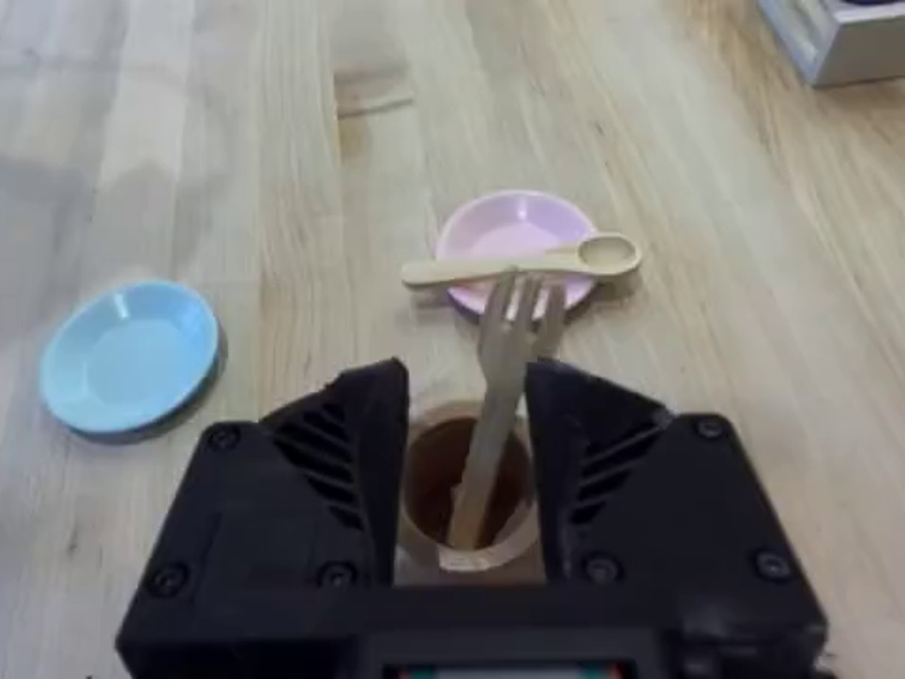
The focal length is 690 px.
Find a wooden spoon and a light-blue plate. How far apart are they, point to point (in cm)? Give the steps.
Wooden spoon: at (602, 257), depth ≈ 31.7 cm
Light-blue plate: at (134, 347), depth ≈ 32.0 cm
Difference across the image ≈ 22.0 cm
Depth difference = 32.0 − 31.7 = 0.3 cm
Total distance = √(difference across the image² + depth difference²) = √(22.0² + 0.3²) = 22.0 cm
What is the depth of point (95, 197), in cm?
38.2
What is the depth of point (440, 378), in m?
0.306
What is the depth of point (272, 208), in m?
0.369
